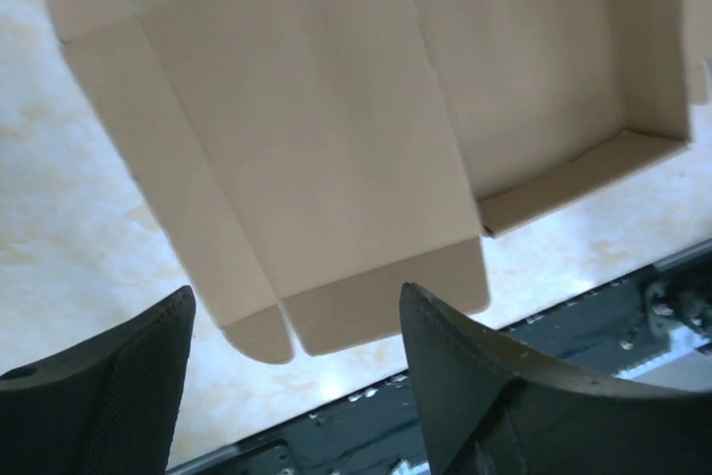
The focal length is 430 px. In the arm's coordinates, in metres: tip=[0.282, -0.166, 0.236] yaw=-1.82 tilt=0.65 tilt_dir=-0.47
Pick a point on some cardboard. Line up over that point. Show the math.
Cardboard: pixel (303, 114)
Spot straight below the gripper: (257, 198)
Offset right in the picture ≈ 0.039 m
Offset up in the picture ≈ 0.069 m
Picture right, in the arm's axes = (cos(yaw), sin(yaw)) = (cos(-1.82), sin(-1.82)) = (-0.247, -0.969)
Picture up, in the arm's axes = (-sin(yaw), cos(yaw)) = (0.969, -0.247)
Move = offset right × picture right + offset up × picture up = 0.039 × (-0.247, -0.969) + 0.069 × (0.969, -0.247) = (0.057, -0.055) m
Target = tip + move = (0.282, -0.166) + (0.057, -0.055) = (0.339, -0.221) m
Length of the move = √(0.057² + (-0.055)²) = 0.079 m
Lined up already (within 0.02 m)? 0.079 ≥ 0.02, so no
